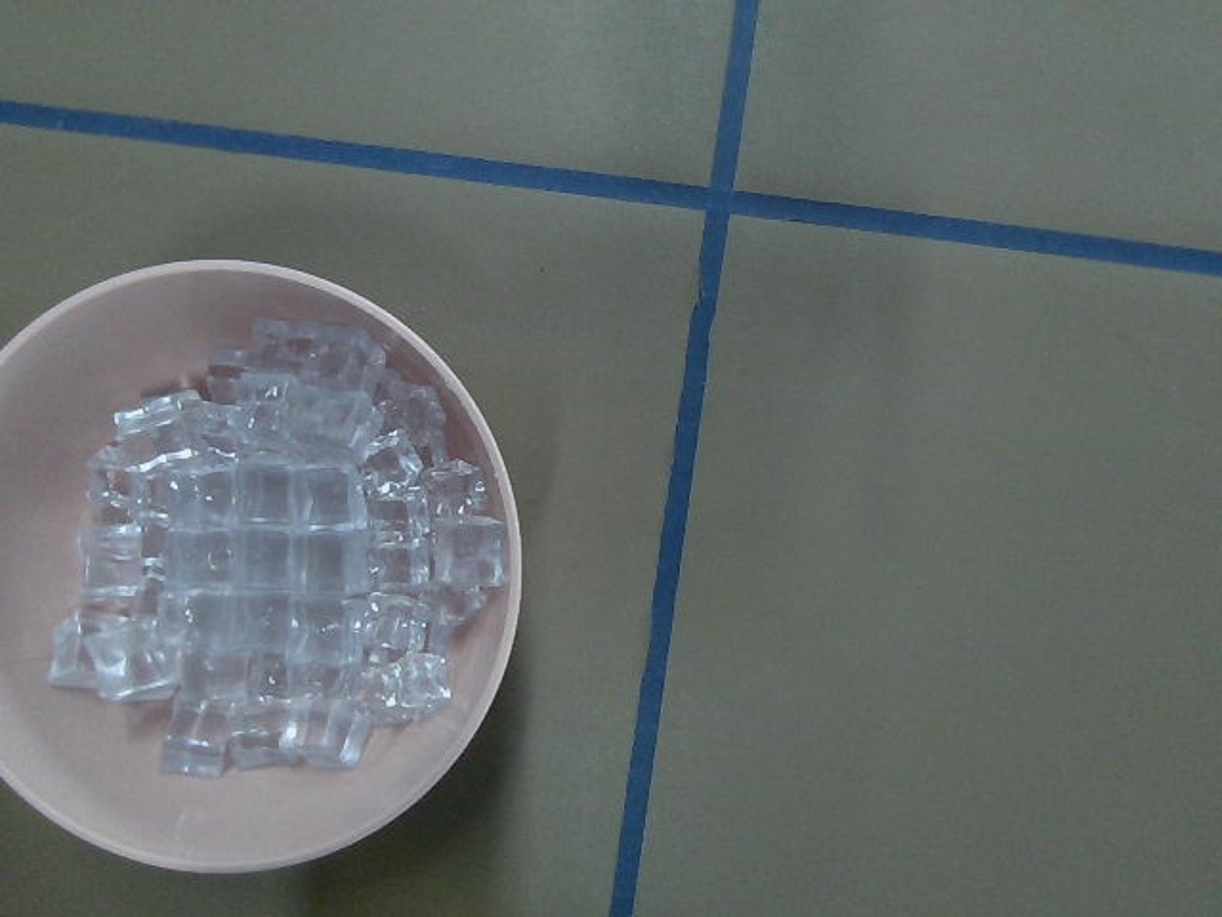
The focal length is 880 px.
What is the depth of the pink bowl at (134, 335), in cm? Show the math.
True span ≈ 19.8 cm
Edges: (260, 264), (260, 868)
Span in pixels = 868 - 264 = 604 px
Distance = focal length × true span / span in pixels = 880 × 19.8 / 604 = 28.8 cm
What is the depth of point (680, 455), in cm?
38.1
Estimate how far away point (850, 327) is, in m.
0.38
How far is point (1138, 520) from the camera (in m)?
0.38
